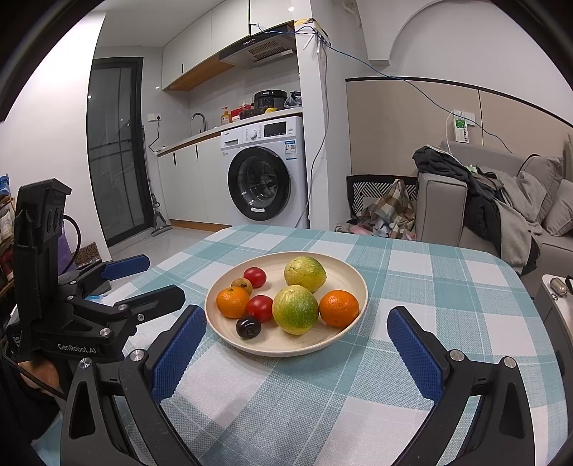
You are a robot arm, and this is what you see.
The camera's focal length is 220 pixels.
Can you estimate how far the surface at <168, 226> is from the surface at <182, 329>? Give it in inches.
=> 98.6 inches
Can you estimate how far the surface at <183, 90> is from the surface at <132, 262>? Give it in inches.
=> 108.7 inches
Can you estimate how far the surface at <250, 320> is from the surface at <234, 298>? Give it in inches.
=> 1.5 inches
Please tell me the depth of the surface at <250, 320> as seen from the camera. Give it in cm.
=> 21.4 centimeters
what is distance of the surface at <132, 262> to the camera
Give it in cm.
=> 18.9 centimeters
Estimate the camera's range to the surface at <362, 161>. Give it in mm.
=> 1501 millimeters
